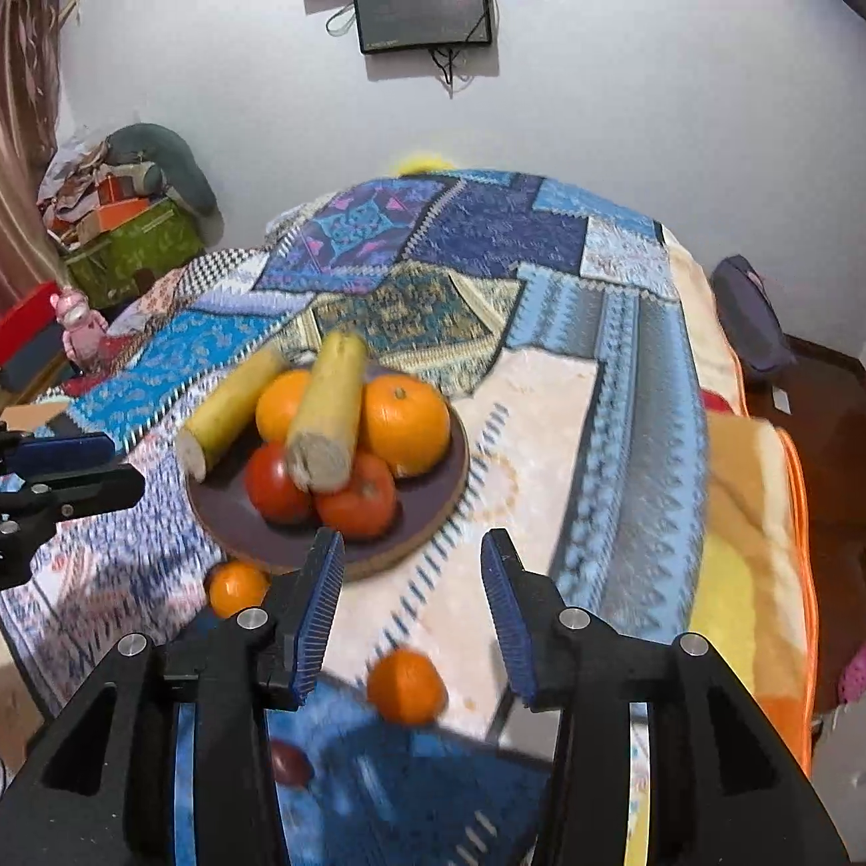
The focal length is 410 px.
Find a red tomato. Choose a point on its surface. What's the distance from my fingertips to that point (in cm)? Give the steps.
Where the fingertips would meet: at (413, 555), depth ≈ 12.9 cm
Red tomato: at (278, 500), depth ≈ 21.8 cm
Forward = object depth - fingertip depth = 21.8 - 12.9 = 8.9 cm
Right of the fingertips ≈ -7.3 cm
Down from the fingertips ≈ -0.4 cm
Distance = √(forward² + right² + down²) = √(8.9² + (-7.3)² + (-0.4)²) = 11.5 cm
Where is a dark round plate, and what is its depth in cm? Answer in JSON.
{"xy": [222, 506], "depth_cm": 24.7}
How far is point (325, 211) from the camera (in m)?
0.552
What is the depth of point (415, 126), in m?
1.042
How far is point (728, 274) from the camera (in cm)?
102.6
